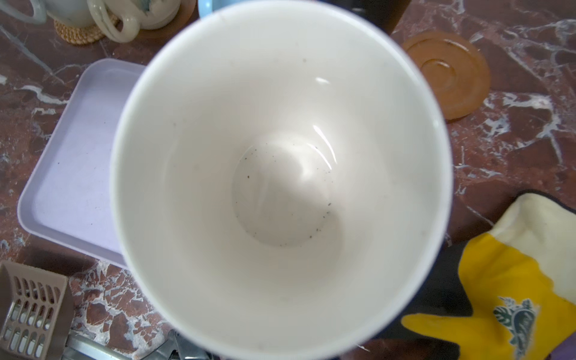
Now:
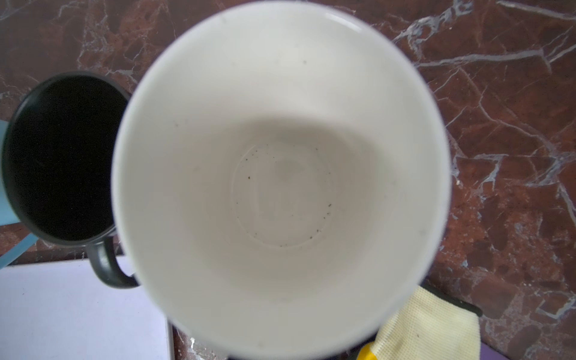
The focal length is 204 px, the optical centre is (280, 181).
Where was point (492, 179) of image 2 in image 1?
out of view
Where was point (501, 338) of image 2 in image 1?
out of view
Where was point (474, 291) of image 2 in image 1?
out of view
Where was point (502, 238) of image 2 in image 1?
out of view
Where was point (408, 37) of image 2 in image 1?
[558, 26]
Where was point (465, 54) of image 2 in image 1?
out of view
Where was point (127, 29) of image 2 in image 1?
out of view
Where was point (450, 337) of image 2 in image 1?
out of view
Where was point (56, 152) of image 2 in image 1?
out of view
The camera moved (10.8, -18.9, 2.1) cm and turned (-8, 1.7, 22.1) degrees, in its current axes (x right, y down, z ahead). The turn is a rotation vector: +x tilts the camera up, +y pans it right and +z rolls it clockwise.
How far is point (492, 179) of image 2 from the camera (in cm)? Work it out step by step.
Match in image 1: out of view, so can't triangulate
Depth by eye: about 18.8 cm
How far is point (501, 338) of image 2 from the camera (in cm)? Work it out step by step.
Match in image 1: out of view, so can't triangulate
Depth by eye: about 18.1 cm
